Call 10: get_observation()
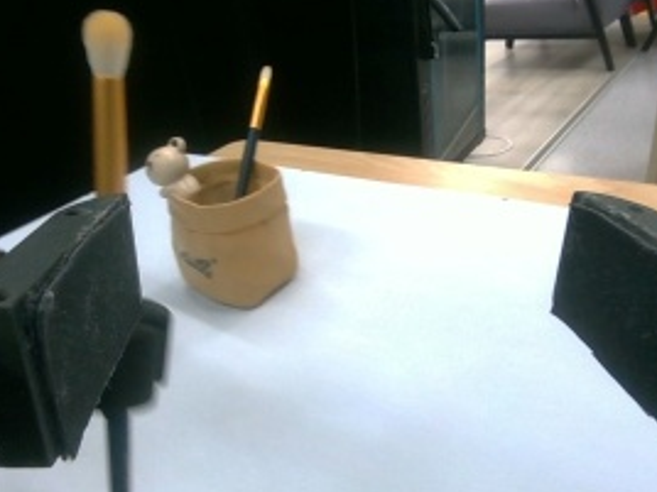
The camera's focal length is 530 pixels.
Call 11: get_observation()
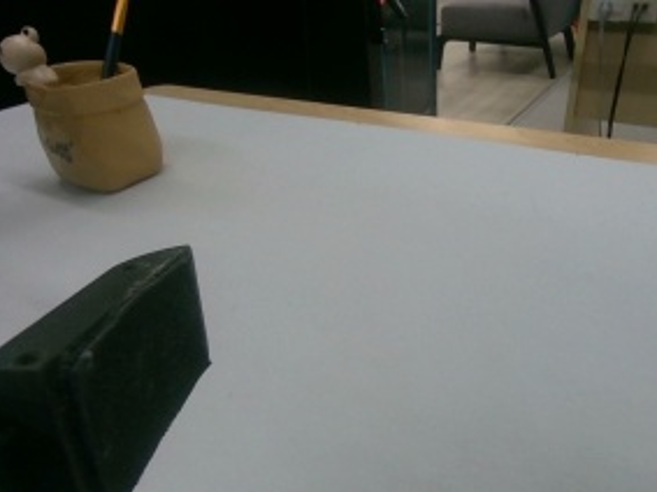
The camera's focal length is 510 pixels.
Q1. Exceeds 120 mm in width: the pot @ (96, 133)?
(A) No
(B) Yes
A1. (A)

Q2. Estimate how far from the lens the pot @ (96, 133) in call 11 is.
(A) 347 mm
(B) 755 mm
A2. (A)

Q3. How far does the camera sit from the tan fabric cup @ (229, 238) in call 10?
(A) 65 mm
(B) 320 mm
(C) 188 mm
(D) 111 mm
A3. (B)

